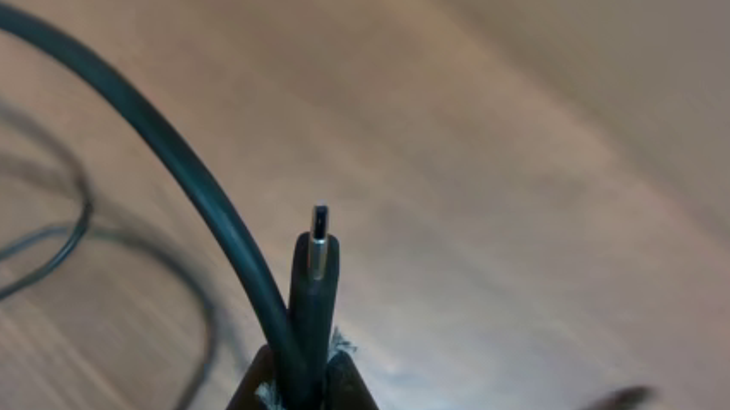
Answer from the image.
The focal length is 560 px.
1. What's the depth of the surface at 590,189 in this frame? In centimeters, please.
It's about 44.1 cm away.
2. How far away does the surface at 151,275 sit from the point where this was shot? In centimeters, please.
I'd say 33.3 cm.
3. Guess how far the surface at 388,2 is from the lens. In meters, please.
Somewhere near 0.453 m.
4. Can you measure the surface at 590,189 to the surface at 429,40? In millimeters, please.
Somewhere around 170 mm.
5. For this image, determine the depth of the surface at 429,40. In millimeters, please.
Maybe 451 mm.
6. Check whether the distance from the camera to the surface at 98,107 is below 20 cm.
no
